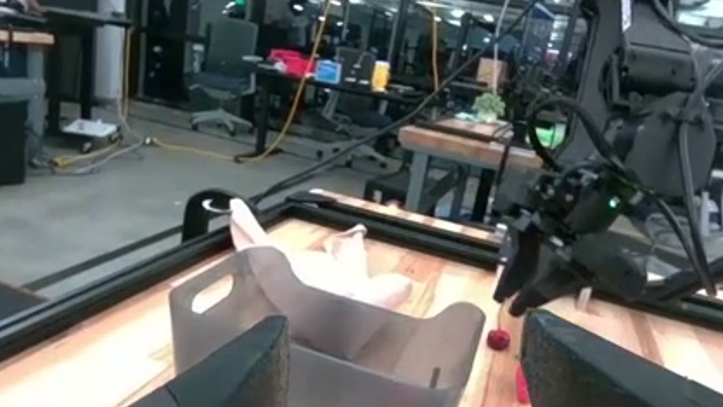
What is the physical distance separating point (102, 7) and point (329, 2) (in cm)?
173.1

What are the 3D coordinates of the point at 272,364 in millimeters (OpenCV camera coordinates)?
(-14, 26, 87)

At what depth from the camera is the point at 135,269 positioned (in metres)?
0.527

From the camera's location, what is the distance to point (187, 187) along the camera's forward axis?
3705 mm

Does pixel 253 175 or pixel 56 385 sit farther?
pixel 253 175

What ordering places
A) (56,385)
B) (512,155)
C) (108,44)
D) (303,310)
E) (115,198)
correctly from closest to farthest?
(56,385)
(303,310)
(512,155)
(115,198)
(108,44)

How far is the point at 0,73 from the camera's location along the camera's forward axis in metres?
3.390

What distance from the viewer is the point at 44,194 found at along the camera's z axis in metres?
3.132

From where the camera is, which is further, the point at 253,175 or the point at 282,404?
the point at 253,175

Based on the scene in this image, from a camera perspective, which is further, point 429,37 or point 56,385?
point 429,37

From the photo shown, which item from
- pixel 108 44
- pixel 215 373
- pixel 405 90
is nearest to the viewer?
pixel 215 373

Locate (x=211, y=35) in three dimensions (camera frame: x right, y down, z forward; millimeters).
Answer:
(-1337, -1490, 5068)

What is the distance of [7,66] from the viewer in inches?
133.34

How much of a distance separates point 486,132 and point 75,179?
2604 millimetres

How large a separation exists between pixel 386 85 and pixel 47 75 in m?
2.298

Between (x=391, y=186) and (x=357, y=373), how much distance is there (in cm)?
242.7

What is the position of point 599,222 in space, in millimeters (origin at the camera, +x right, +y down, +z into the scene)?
(197, 16, 465)

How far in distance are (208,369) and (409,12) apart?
15.605ft

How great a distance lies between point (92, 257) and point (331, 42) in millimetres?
2887

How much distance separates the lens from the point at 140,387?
1.262 feet

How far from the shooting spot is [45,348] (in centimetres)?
40.6

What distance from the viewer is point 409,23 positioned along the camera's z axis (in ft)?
15.010

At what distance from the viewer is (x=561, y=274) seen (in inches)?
20.20
